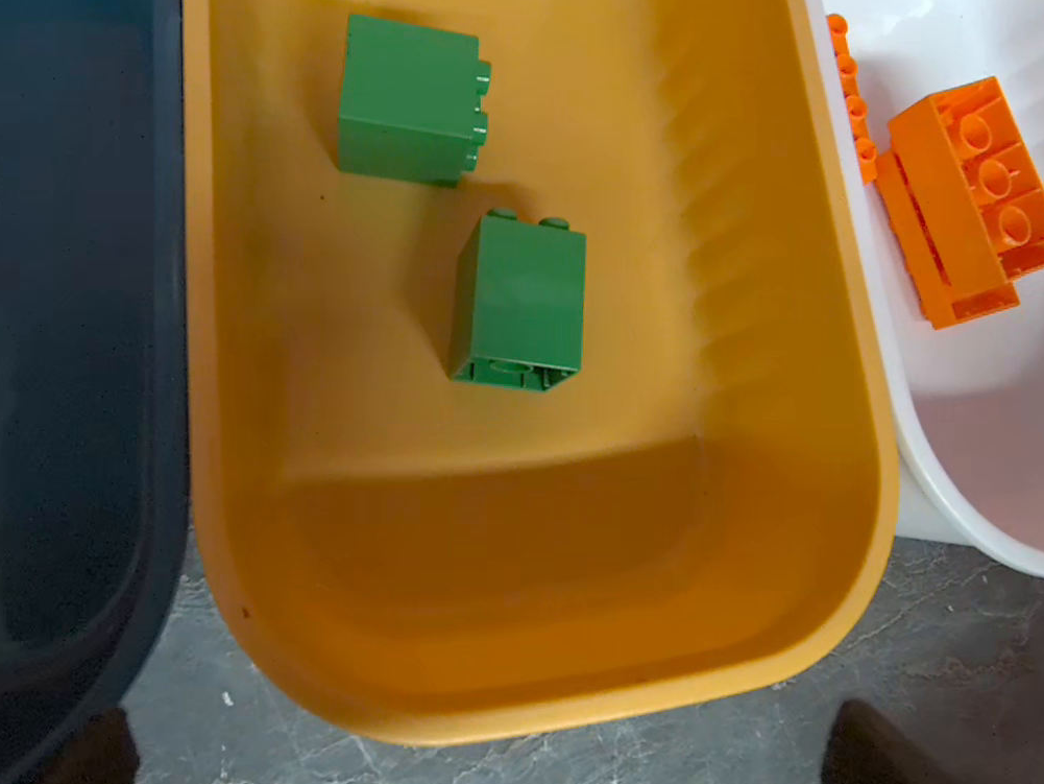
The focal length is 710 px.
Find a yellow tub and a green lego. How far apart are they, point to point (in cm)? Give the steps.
Yellow tub: at (483, 564), depth ≈ 20.7 cm
Green lego: at (414, 80), depth ≈ 20.2 cm
Offset across the image ≈ 13.2 cm
Depth offset = 20.7 - 20.2 = 0.5 cm
Straight-line distance = √(offset across the image² + depth offset²) = √(13.2² + 0.5²) = 13.2 cm
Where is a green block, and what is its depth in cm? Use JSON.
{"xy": [518, 315], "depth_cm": 19.3}
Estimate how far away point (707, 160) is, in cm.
23.4
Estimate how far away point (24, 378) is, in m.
0.191
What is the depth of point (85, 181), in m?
0.206
